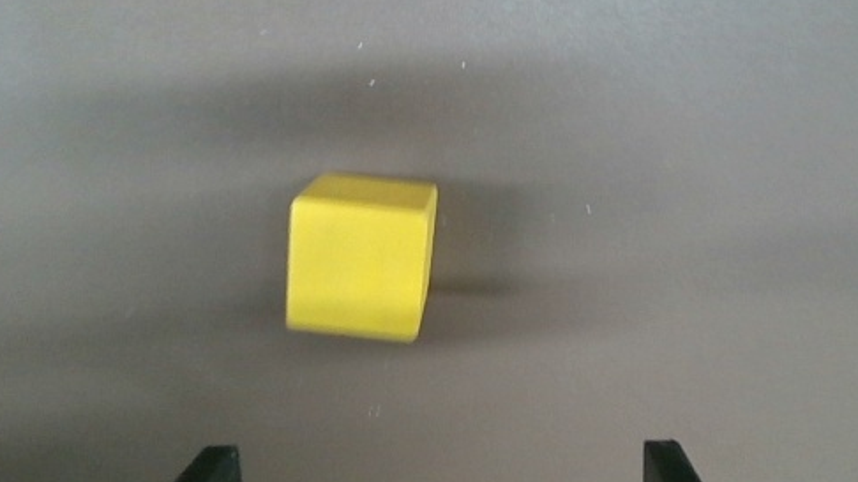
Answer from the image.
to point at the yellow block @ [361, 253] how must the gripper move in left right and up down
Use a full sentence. The planar move that aligns the end effector with the yellow block @ [361, 253] is 3.8 cm left and 3.0 cm up.
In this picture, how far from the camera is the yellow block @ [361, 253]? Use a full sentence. The range from the camera to the yellow block @ [361, 253] is 26.6 cm.
